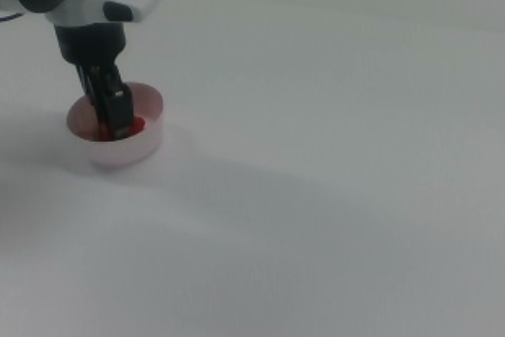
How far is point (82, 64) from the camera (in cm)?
109.1
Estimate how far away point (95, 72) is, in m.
1.108
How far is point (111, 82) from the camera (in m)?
1.100
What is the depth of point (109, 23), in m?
1.081
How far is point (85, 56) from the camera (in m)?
1.085
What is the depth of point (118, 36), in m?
1.098
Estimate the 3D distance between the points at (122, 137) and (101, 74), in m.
0.094
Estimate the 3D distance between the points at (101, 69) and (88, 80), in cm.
3.0
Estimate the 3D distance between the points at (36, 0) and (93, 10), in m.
0.107
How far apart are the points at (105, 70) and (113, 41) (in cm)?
3.5
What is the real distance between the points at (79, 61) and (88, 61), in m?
0.011
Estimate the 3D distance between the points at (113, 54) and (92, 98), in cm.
10.2
